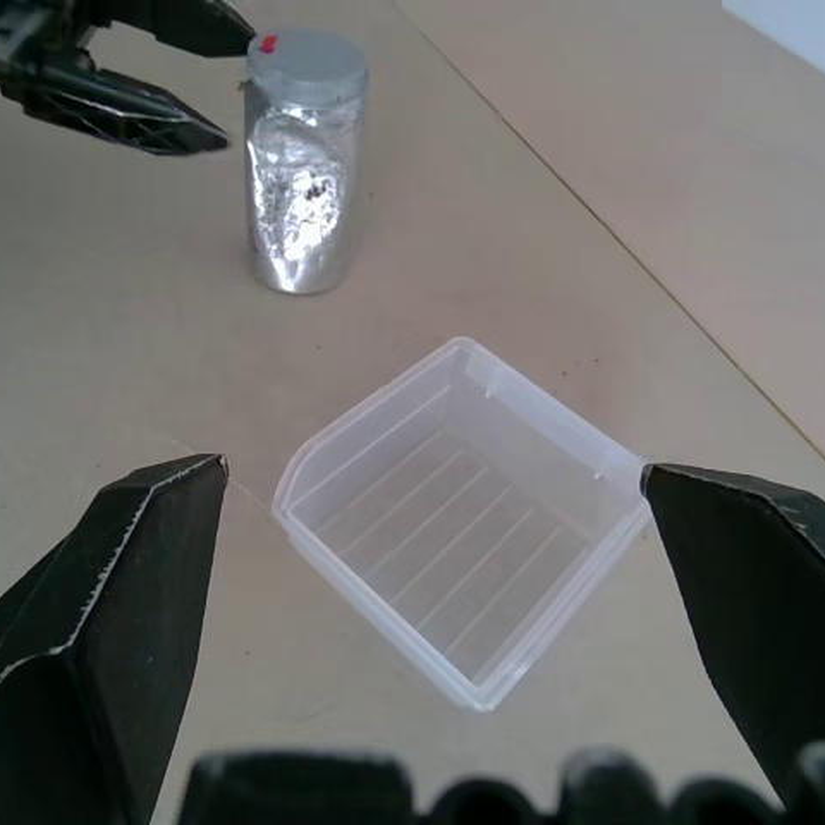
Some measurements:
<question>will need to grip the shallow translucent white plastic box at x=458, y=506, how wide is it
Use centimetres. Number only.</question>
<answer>11.5</answer>
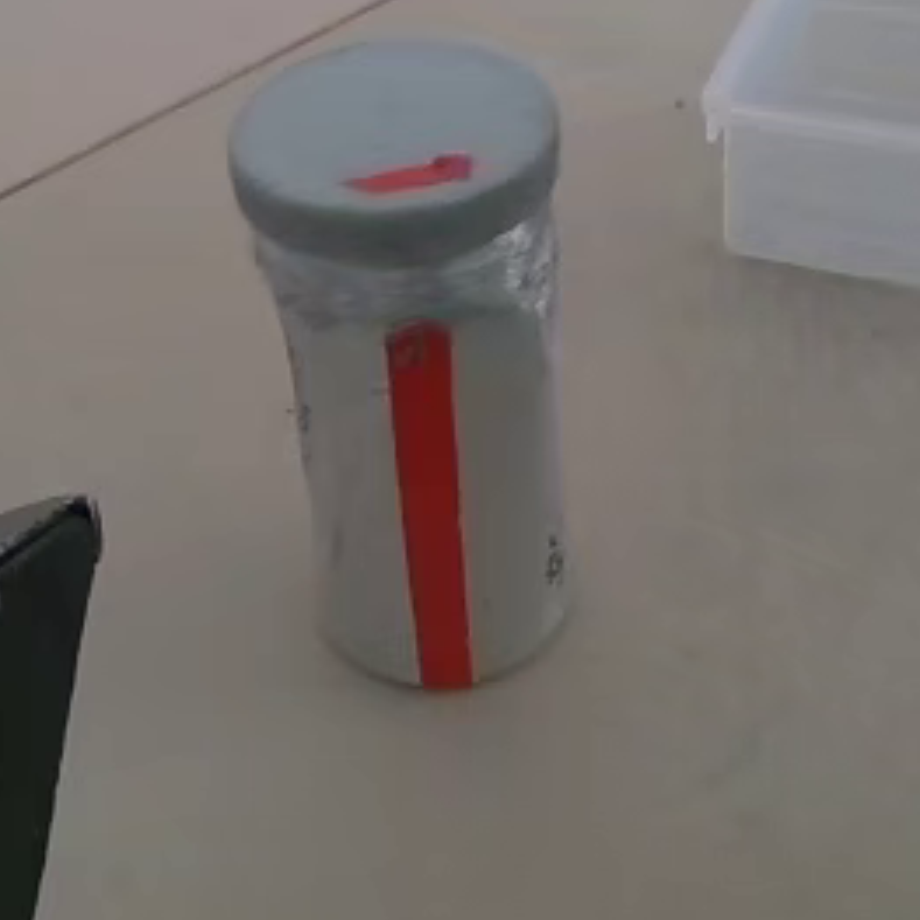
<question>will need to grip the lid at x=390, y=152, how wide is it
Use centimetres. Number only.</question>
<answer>4.6</answer>
